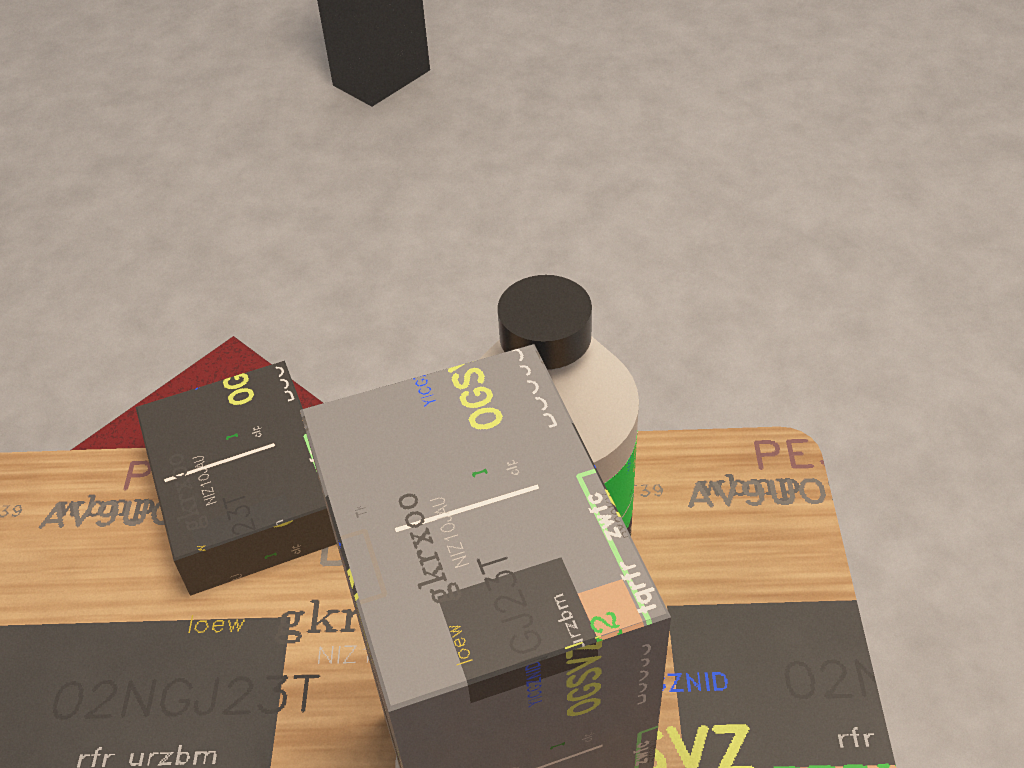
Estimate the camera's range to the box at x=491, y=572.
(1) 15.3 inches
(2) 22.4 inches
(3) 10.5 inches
(3) 10.5 inches
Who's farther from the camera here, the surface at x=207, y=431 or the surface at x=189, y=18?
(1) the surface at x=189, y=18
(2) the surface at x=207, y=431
(1) the surface at x=189, y=18
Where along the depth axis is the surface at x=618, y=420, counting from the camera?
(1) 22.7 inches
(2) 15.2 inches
(2) 15.2 inches
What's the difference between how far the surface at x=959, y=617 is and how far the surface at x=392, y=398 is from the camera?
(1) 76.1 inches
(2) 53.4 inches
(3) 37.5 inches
(3) 37.5 inches
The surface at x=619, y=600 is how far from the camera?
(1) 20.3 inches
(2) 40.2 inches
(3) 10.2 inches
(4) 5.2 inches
(3) 10.2 inches
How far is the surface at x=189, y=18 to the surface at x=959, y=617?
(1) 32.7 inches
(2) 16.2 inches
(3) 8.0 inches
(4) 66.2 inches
(4) 66.2 inches
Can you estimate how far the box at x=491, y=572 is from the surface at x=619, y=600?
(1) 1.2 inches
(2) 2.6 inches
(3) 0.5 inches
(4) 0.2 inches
(1) 1.2 inches
